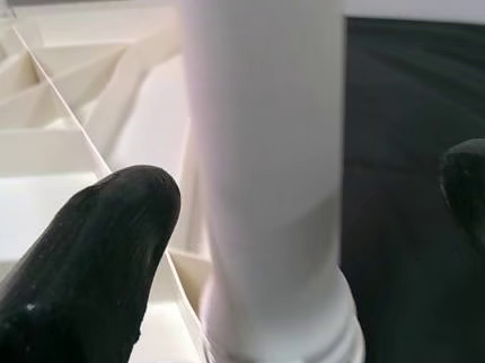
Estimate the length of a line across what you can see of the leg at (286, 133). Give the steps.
Real size ~ 3.2 cm
Opposite edges: (197, 137), (342, 131)
Size in the image = sqrt((342 - 197)**2 + (137 - 131)**2) = 145 px
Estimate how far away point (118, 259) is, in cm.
6.9
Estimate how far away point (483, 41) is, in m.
0.506
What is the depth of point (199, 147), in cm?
10.0
